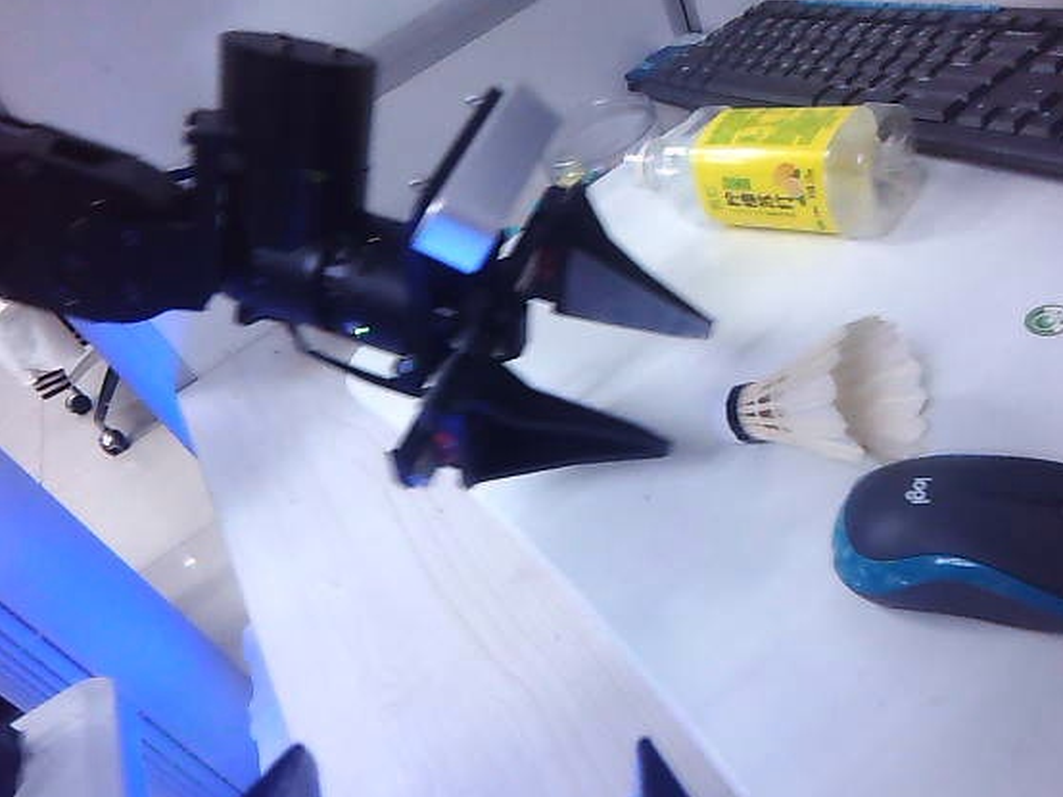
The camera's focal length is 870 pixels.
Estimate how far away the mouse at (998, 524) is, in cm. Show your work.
True span: about 5.5 cm
Endpoints: (984, 619), (1009, 458)
Apparent span = sqrt((1009 - 984)^2 + (619 - 458)^2) = 163 px
Distance from the camera = focal length * true span / apparent span = 870 * 5.5 / 163 = 29.4 cm
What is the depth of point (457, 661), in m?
0.441
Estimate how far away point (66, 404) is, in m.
2.780
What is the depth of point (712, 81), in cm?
63.6
